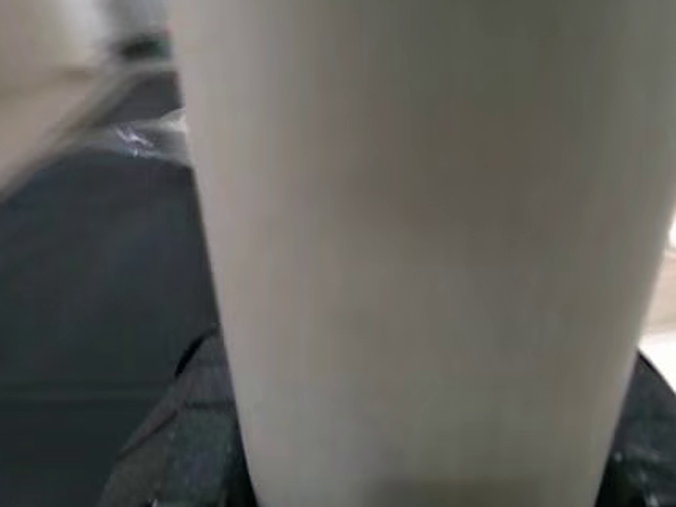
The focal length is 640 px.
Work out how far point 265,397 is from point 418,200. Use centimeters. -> 2.1 centimeters.
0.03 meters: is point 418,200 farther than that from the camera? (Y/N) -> Y.
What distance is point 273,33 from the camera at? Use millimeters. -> 49 millimeters.
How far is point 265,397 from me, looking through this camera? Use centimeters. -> 5.6 centimeters.
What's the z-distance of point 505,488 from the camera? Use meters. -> 0.055 meters.
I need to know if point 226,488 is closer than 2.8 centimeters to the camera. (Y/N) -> N.
